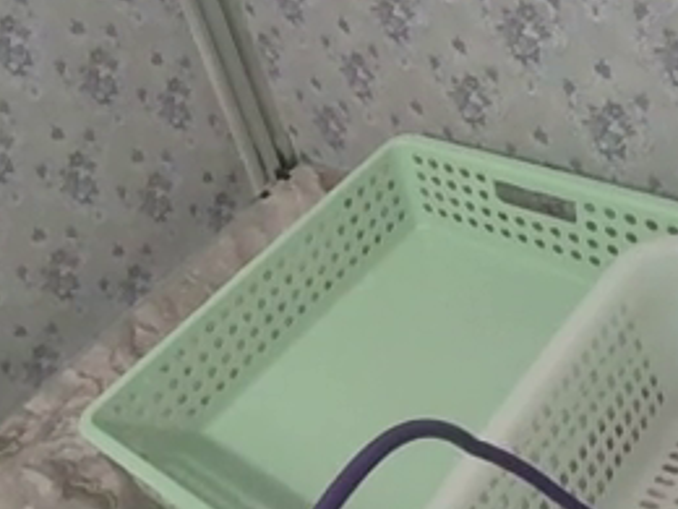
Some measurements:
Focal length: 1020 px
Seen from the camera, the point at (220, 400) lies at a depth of 0.727 metres.
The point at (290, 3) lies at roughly 0.855 metres from the camera.
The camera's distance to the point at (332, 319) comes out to 0.775 metres.
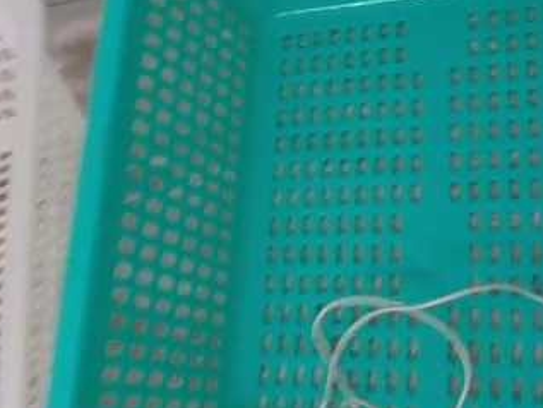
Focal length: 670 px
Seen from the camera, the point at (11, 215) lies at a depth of 0.279 metres.
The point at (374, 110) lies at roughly 0.351 metres from the camera.
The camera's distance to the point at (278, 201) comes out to 0.355 metres.
